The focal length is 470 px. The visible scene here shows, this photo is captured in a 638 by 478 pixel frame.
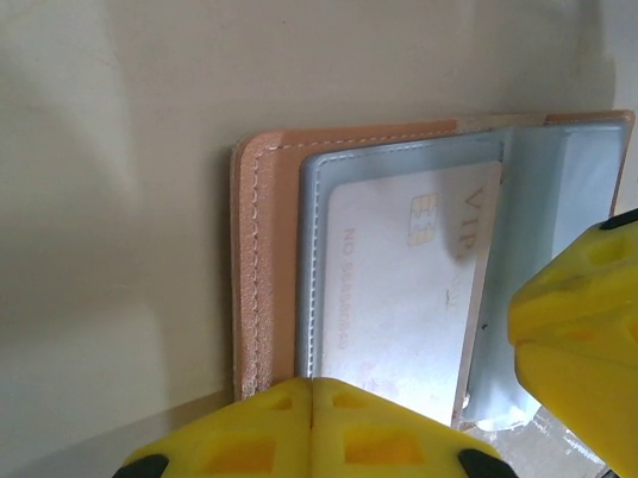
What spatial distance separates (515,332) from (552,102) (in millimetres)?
72

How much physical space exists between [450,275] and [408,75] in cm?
4.7

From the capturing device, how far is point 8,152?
0.060 meters

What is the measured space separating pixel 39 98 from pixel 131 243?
0.081 feet

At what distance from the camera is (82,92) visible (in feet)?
0.209

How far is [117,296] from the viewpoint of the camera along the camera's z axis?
0.075m

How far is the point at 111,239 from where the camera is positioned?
2.83 inches

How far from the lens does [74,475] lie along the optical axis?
0.259 ft

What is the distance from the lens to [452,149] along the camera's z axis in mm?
101

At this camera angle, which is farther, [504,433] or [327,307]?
[504,433]

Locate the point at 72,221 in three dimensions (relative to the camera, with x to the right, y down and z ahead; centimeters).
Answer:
(-3.6, -0.3, 6.8)

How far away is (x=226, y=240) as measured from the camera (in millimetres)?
84

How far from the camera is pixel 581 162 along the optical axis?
0.447ft

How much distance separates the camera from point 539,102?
0.447 feet

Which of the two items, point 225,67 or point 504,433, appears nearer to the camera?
point 225,67

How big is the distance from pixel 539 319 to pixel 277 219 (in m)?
0.071

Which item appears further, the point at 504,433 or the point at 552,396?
the point at 504,433

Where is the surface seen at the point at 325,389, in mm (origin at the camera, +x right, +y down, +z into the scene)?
(1, 27, 84)

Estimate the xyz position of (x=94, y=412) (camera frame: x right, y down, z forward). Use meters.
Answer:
(-0.038, 0.029, 0.078)

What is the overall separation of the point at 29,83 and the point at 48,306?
0.105ft

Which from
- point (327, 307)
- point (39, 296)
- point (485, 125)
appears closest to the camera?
point (39, 296)

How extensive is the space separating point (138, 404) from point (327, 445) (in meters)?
0.037

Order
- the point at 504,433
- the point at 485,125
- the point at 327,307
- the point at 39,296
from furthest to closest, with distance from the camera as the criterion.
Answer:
the point at 504,433 > the point at 485,125 > the point at 327,307 > the point at 39,296
